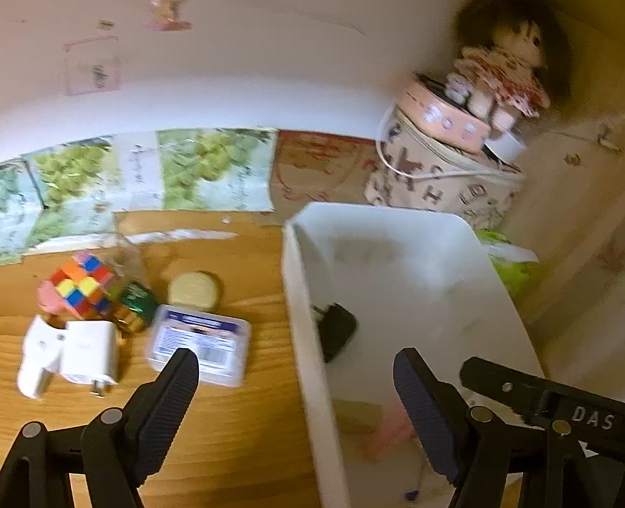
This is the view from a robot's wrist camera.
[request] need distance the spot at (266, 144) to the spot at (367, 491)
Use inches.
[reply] ~16.5 inches
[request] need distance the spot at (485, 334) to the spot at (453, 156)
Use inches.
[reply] ~8.5 inches
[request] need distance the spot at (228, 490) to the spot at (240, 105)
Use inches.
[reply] ~16.2 inches
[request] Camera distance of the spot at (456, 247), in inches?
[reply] ~15.2 inches
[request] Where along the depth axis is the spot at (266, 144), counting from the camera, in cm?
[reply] ~39.4 centimetres
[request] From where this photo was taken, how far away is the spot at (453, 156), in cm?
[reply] ~31.6 centimetres
